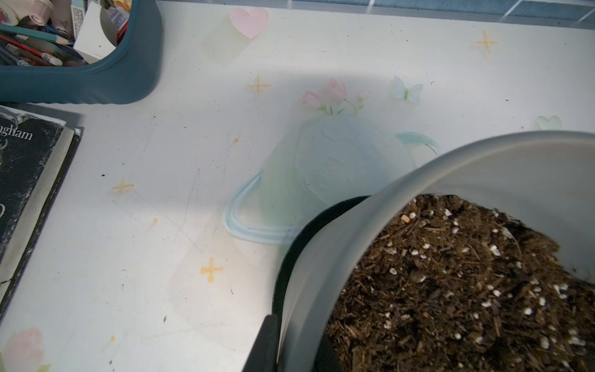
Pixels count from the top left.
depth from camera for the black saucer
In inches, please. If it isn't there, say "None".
8.8 inches

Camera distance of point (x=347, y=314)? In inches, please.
6.0 inches

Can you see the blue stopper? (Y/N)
N

